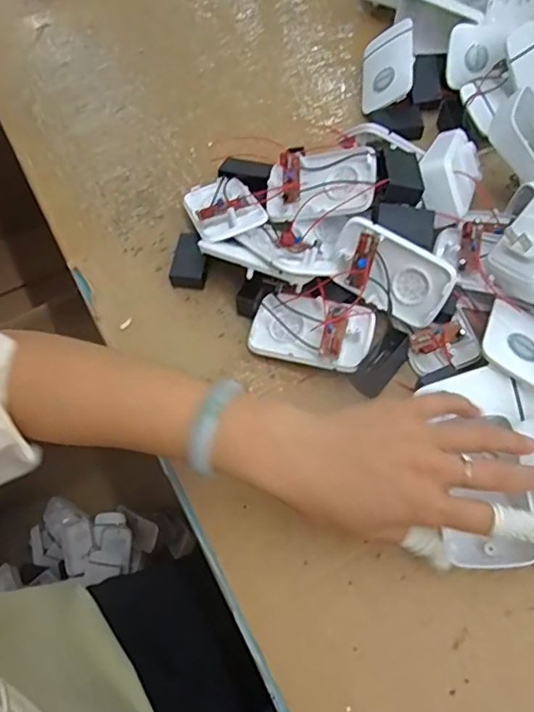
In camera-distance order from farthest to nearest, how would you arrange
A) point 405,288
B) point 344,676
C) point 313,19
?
point 313,19
point 405,288
point 344,676

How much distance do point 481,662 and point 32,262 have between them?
131.6cm

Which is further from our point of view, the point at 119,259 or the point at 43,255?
the point at 43,255

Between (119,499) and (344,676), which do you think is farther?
(119,499)

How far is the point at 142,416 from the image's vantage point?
32.7 cm

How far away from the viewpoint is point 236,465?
12.19 inches

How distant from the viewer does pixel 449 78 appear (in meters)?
0.532

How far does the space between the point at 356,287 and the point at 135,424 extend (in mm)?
203

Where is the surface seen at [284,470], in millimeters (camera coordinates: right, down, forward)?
(10, 65, 303)

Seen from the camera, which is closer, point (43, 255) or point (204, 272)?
point (204, 272)

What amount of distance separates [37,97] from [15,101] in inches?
0.94

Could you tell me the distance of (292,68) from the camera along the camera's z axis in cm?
59.7

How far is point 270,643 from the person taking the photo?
0.349 meters

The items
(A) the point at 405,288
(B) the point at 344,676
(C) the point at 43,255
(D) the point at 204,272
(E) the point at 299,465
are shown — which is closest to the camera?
(E) the point at 299,465

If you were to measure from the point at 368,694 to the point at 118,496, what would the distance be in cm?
91.3

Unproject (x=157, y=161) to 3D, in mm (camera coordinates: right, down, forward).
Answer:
(-109, -194, 534)

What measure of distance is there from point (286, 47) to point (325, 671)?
62.0cm

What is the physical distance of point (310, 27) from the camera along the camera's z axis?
62.5 centimetres

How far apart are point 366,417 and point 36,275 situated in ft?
4.109

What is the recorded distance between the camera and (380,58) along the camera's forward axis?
0.557 metres

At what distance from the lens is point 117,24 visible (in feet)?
2.074

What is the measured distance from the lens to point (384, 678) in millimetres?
335

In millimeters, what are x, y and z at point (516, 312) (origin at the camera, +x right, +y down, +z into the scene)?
(192, -33, 412)
